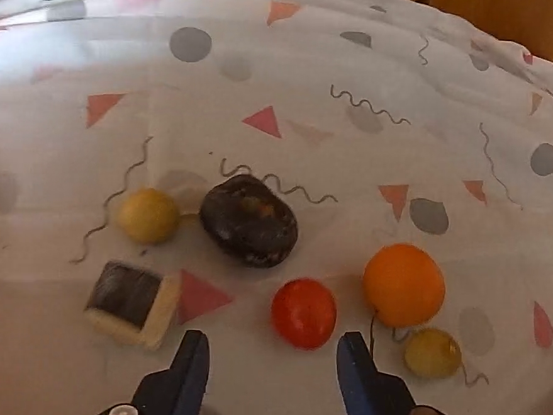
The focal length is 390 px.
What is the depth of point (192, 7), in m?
0.24
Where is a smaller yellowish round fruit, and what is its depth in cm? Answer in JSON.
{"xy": [150, 216], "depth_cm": 16.1}
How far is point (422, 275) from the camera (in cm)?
16.4
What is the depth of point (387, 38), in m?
0.29
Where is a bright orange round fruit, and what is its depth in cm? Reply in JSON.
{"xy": [401, 282], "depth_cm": 16.5}
